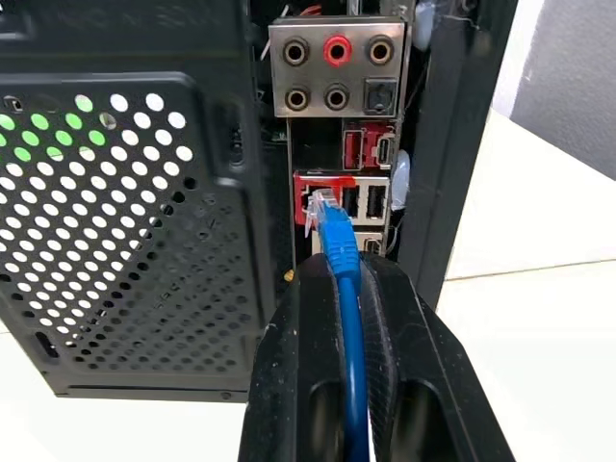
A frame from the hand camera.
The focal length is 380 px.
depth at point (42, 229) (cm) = 14.1
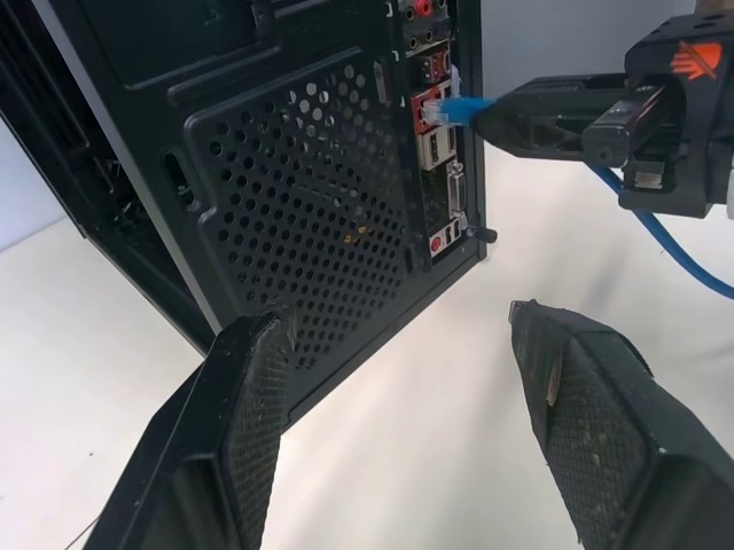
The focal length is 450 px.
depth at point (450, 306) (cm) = 30.4
